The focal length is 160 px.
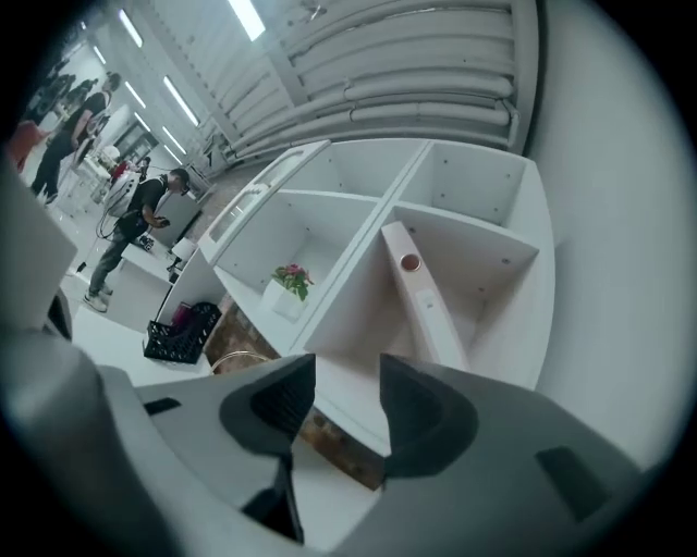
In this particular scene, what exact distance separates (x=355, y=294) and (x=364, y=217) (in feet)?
0.626

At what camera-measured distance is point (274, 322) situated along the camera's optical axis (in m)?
0.307

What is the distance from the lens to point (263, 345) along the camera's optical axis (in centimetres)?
60.0

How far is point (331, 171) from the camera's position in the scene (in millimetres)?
629

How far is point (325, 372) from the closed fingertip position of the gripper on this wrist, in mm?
115

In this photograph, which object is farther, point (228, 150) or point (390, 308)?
point (228, 150)

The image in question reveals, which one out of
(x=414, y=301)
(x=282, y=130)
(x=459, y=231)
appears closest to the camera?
(x=414, y=301)

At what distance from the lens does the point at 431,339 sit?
0.173 meters

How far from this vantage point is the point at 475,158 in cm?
31.8

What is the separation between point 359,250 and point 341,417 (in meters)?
0.235

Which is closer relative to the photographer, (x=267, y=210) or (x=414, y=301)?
(x=414, y=301)

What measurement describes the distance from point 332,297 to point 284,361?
0.163 metres

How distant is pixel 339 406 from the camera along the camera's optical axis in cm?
16.8

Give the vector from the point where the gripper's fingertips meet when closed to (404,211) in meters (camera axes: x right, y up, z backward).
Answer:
(0.110, 0.173, -0.174)

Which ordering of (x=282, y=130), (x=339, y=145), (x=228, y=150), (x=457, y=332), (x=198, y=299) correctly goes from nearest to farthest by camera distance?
(x=457, y=332)
(x=339, y=145)
(x=198, y=299)
(x=282, y=130)
(x=228, y=150)

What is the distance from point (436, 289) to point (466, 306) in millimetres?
261

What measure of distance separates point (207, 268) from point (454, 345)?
0.884 m

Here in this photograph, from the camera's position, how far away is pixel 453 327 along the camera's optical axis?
0.562 feet

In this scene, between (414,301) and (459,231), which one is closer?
(414,301)

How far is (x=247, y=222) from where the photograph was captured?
1.498 ft

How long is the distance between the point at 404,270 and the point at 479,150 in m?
0.419

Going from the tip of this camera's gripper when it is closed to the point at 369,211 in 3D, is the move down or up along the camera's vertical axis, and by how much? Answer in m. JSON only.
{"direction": "up", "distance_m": 0.195}

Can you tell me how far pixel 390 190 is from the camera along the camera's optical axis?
30.8cm

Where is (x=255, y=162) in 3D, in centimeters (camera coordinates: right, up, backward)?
(-141.5, 174.4, -201.3)

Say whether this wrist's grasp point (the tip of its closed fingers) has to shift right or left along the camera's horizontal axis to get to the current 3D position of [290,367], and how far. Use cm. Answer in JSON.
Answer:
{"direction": "left", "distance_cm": 2.2}

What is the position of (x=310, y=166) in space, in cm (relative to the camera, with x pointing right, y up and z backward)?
(-14.2, 41.8, -54.9)

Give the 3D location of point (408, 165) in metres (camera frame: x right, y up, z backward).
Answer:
(0.142, 0.262, -0.332)
